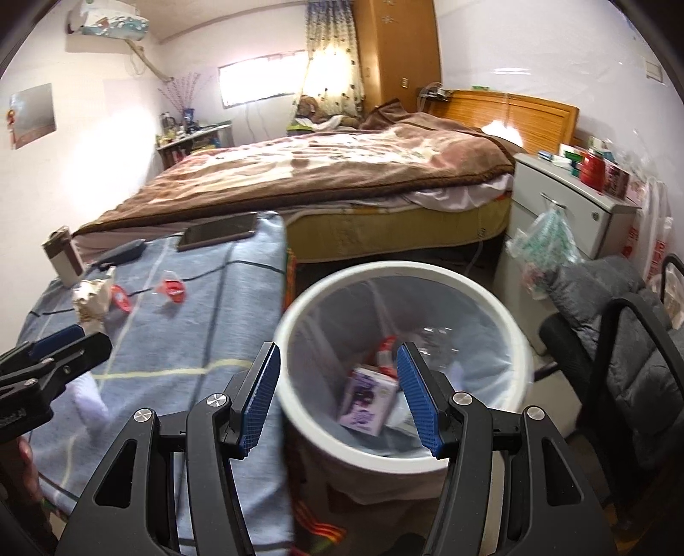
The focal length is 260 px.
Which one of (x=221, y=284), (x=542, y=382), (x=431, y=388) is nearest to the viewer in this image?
(x=431, y=388)

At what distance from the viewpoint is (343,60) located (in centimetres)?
194.2

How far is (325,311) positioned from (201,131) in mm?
2657

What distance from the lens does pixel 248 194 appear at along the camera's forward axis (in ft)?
2.399

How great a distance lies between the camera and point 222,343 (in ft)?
0.786

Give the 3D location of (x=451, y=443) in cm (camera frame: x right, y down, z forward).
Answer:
(3.4, 4.6, 6.1)

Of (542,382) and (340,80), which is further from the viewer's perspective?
(340,80)

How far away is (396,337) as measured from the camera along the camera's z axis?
31.6 cm

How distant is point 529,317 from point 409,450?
29.58 inches

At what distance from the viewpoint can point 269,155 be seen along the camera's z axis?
129.4 cm

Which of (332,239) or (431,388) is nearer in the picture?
(431,388)

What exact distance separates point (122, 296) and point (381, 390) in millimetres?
379

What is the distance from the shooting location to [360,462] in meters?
0.146

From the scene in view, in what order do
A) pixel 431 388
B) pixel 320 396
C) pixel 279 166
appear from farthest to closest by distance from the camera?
pixel 279 166
pixel 320 396
pixel 431 388

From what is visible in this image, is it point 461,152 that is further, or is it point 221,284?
point 461,152

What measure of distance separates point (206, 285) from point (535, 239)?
80.3cm

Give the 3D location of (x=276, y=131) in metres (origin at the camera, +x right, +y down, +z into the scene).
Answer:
(-0.619, -1.627, 2.425)

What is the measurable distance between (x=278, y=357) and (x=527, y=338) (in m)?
0.966

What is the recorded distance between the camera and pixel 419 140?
3.765ft

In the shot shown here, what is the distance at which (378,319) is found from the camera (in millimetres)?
346

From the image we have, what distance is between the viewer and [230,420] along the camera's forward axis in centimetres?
7.0

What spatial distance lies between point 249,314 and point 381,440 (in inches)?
8.66

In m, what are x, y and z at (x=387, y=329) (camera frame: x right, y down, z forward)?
(0.073, 0.062, 0.353)
